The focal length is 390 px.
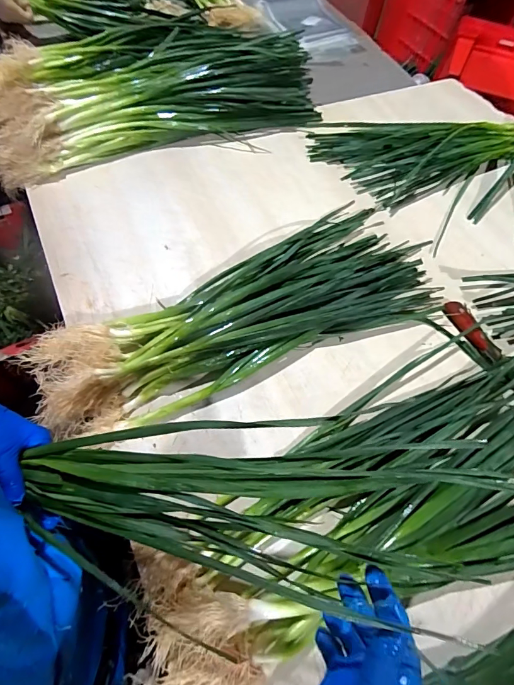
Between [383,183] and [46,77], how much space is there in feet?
2.66

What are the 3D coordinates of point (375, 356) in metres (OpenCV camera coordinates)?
(0.193, 0.021, 0.657)

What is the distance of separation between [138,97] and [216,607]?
0.94 meters

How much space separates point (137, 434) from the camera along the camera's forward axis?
40.1 cm

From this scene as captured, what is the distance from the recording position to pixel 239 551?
0.33 metres

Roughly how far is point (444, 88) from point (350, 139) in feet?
1.38

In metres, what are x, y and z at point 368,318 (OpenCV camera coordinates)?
(0.187, -0.043, 0.673)

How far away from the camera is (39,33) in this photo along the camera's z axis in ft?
3.75

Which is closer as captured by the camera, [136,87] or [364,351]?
[364,351]

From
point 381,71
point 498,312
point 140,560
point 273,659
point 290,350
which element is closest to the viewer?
point 273,659

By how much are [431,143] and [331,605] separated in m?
0.94

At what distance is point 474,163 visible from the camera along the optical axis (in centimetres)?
88.1

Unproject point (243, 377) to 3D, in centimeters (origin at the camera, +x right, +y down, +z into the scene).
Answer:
(-2.2, 5.2, 60.4)

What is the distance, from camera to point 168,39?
3.012ft

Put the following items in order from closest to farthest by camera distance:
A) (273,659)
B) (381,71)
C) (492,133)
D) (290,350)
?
1. (273,659)
2. (290,350)
3. (492,133)
4. (381,71)

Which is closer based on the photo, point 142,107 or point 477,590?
point 477,590

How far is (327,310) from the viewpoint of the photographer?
2.117 feet

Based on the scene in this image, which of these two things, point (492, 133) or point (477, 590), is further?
point (492, 133)

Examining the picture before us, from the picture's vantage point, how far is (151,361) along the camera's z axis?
56.6cm

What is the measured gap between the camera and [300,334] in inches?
24.56

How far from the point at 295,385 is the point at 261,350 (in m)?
0.08

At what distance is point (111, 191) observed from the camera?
2.572 ft

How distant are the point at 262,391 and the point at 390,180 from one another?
57.0 cm
